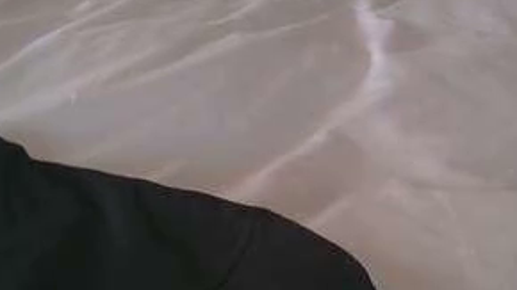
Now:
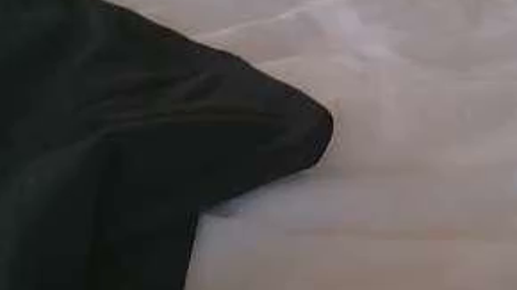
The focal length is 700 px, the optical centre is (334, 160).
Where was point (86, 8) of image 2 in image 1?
[101, 196]
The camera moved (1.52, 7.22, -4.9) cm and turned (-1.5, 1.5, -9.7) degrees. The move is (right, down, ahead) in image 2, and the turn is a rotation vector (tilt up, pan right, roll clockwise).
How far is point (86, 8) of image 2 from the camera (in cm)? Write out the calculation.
Same point in image 1: (101, 196)
Lens distortion: small
With the camera's turn undone = (101, 196) rotated by (1.5, -1.5, 9.7) degrees = (79, 136)
Parallax in y = 136 - 8 = 128 px
Pixels from centre = 136 - 160 = -24 px
Depth = (focal length * move down - pixels from centre * move ahead) / parallax = (700 * 7.22 - (-24) * (-4.9)) / 128 = (5054 - 117.6) / 128 = 4936.4 / 128 = 38.6 cm
